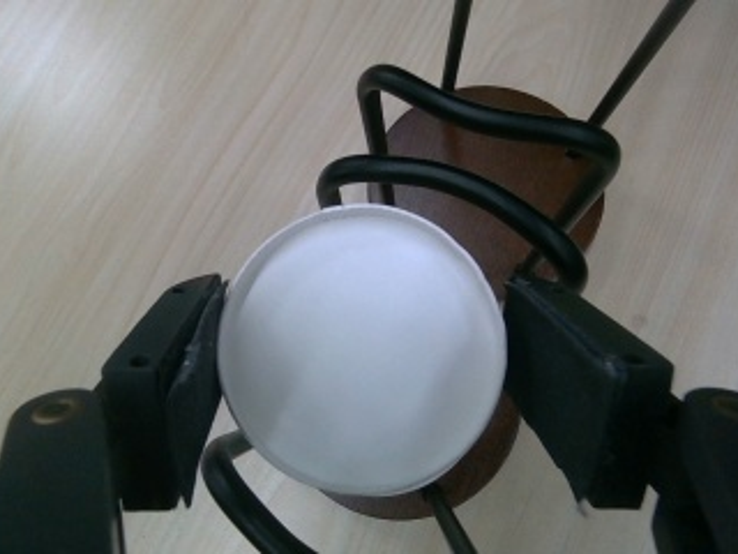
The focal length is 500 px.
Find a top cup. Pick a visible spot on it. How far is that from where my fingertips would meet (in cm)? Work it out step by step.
Where the fingertips would meet: at (359, 310), depth ≈ 11.4 cm
Top cup: at (360, 340), depth ≈ 8.4 cm
Ahead = object depth - fingertip depth = 8.4 - 11.4 = -3.0 cm
Right of the fingertips ≈ -0.2 cm
Down from the fingertips ≈ 0.3 cm
Total distance = √(ahead² + right² + down²) = √((-3.0)² + (-0.2)² + 0.3²) = 3.0 cm
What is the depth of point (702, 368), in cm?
21.0
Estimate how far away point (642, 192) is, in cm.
23.2
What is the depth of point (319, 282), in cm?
8.7
